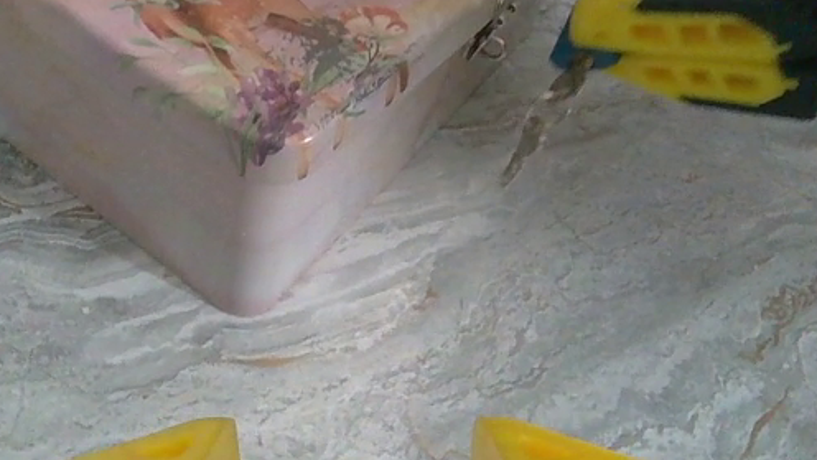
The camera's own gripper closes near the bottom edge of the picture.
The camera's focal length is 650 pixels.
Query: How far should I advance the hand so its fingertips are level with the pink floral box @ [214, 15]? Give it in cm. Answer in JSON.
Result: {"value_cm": 10.1}
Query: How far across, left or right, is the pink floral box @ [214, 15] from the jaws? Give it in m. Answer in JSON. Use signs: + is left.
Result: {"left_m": 0.036}
